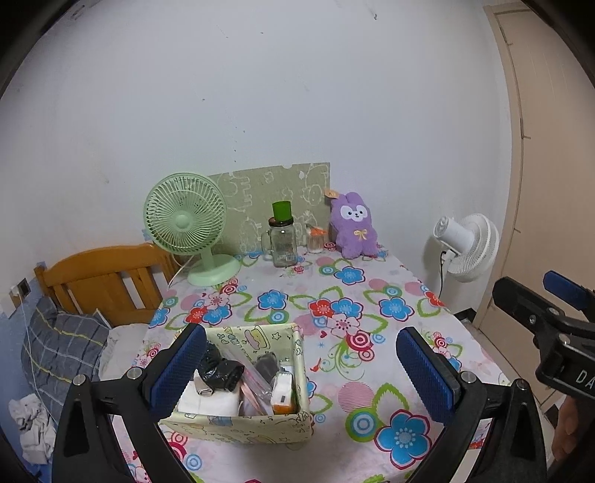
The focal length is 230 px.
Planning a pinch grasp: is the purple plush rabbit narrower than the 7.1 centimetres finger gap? no
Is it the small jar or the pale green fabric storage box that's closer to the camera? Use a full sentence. In the comparison between the small jar and the pale green fabric storage box, the closer to the camera is the pale green fabric storage box.
